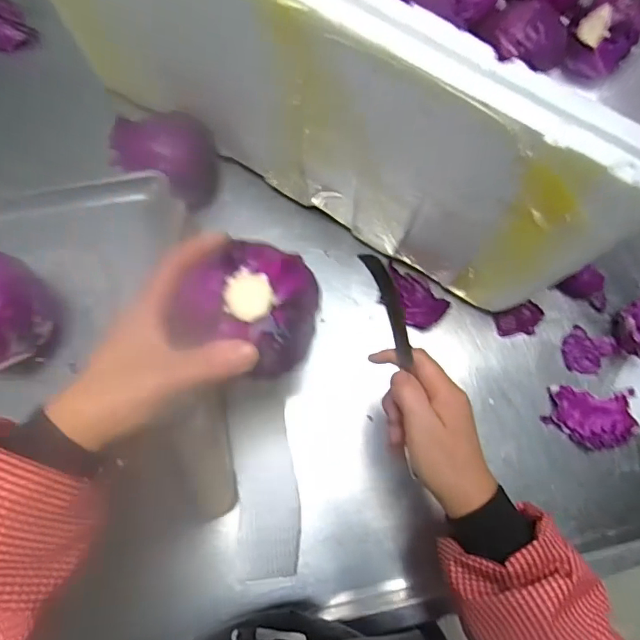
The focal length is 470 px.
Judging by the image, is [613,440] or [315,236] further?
[315,236]

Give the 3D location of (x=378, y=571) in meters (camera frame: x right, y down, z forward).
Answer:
(0.061, 0.261, 0.479)

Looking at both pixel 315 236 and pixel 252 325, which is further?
pixel 315 236

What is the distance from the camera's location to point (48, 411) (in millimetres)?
265

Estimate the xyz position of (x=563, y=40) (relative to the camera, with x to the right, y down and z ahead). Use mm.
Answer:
(269, -308, 521)

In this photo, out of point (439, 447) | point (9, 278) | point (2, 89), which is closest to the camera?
point (439, 447)

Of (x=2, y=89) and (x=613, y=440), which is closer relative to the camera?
(x=613, y=440)

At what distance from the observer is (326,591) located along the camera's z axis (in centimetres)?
47.2

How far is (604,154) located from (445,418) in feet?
0.640

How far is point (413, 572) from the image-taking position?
484 mm

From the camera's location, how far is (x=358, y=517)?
0.496 m

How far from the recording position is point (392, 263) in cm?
55.1

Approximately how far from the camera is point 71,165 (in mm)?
686

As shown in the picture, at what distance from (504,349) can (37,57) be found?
2.313 ft

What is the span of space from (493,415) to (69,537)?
42.3cm

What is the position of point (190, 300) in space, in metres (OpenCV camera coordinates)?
(-0.078, -0.011, 0.286)

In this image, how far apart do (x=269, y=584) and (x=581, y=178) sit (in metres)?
0.454

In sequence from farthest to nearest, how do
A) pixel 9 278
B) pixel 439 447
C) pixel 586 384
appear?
pixel 586 384, pixel 9 278, pixel 439 447

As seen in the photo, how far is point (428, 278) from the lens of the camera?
0.541 meters

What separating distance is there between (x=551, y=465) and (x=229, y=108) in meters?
0.509

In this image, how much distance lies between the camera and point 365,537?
1.608 feet

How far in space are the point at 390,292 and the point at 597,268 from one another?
1.116ft

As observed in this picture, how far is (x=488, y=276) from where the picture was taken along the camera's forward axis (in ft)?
1.475
